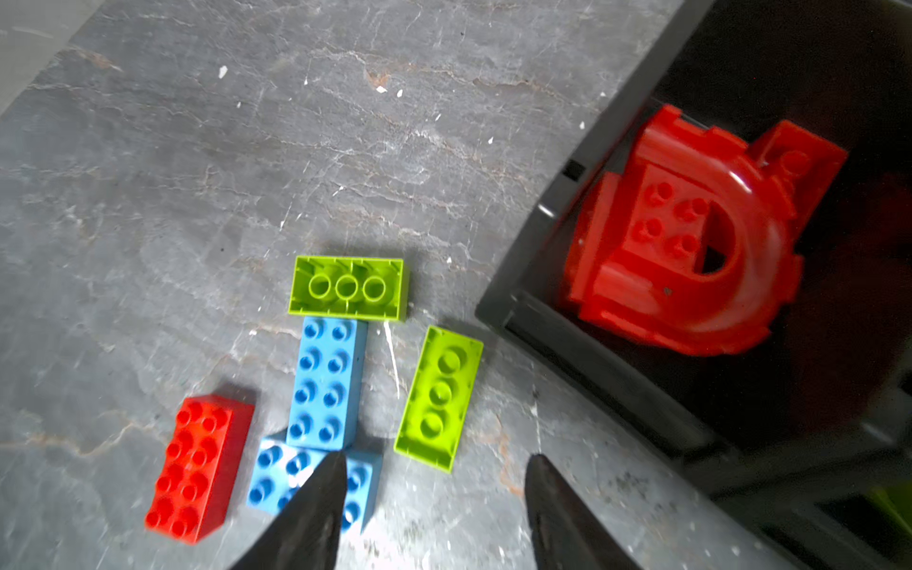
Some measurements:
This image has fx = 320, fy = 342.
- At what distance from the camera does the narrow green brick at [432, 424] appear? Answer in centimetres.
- 17.2 centimetres
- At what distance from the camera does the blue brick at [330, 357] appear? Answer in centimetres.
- 17.0 centimetres
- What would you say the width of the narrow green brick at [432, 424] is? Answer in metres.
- 0.032 metres
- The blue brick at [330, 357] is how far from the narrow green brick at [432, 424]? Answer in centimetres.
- 6.4 centimetres
